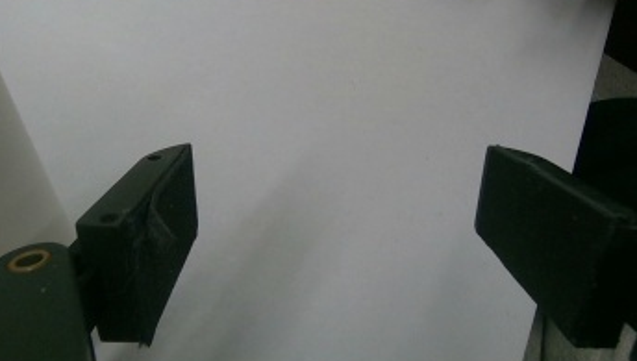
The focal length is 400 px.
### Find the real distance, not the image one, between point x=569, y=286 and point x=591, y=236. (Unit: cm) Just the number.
1.1

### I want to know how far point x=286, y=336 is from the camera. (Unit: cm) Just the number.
14.4

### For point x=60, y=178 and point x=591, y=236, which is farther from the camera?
point x=60, y=178

